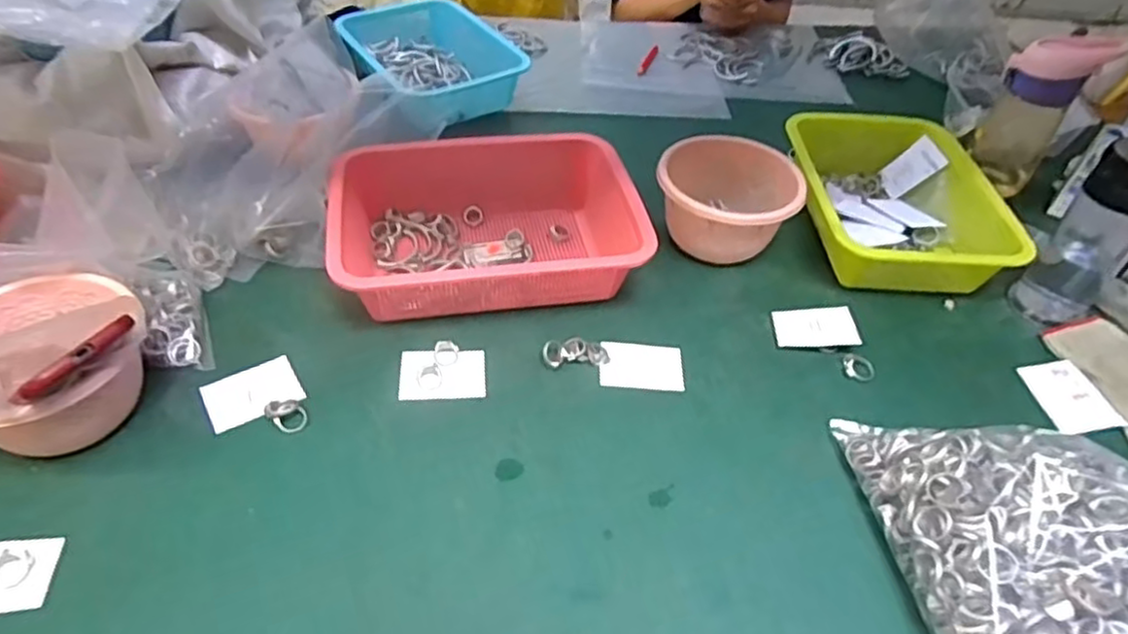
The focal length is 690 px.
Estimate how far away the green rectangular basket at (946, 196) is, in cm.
76.8
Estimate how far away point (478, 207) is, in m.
0.666
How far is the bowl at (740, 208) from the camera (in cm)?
74.0
